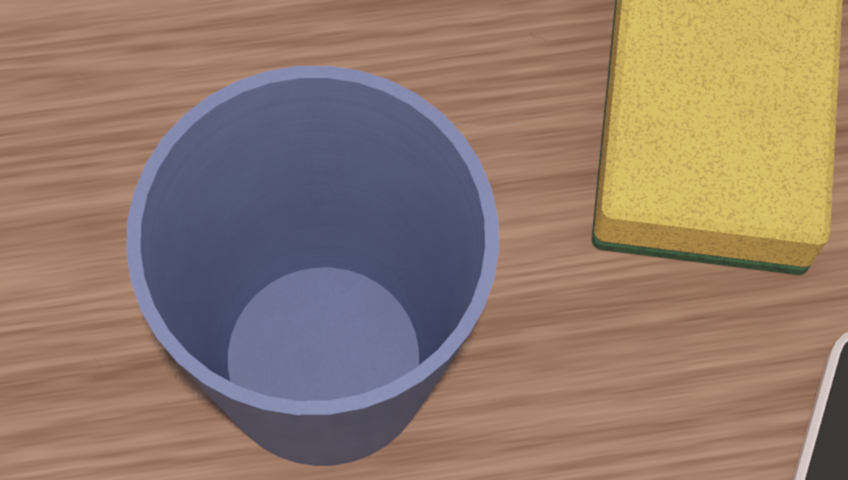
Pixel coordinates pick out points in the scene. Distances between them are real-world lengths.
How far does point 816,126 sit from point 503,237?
8.8 centimetres

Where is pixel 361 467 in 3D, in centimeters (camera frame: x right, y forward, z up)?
(-1.6, 48.5, -5.9)

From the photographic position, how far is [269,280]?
49.5 cm

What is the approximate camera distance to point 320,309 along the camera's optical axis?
19.49 inches

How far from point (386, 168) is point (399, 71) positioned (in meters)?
0.086

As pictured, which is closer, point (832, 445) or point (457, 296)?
point (457, 296)

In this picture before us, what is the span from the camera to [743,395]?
494 millimetres

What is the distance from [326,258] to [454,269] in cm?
6.4

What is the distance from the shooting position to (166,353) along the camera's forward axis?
494mm

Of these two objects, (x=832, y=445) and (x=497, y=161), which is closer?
(x=832, y=445)

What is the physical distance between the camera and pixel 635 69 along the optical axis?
49.6 centimetres

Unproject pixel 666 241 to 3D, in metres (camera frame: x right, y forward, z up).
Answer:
(0.064, 0.494, 0.000)

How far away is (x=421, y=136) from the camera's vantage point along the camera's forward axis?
421mm

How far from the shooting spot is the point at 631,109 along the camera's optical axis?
492 mm

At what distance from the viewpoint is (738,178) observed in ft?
1.594

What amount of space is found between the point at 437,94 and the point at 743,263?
0.097 m

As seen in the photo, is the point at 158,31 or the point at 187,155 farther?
the point at 158,31
